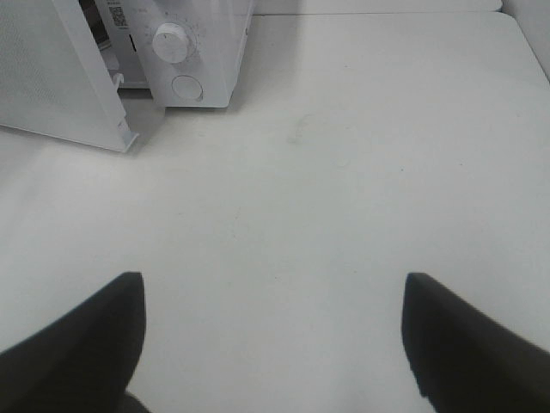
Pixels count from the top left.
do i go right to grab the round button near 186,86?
no
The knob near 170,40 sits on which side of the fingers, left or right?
left
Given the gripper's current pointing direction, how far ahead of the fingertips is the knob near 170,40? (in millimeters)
367 millimeters
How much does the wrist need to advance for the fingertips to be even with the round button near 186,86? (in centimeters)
41.7 centimeters
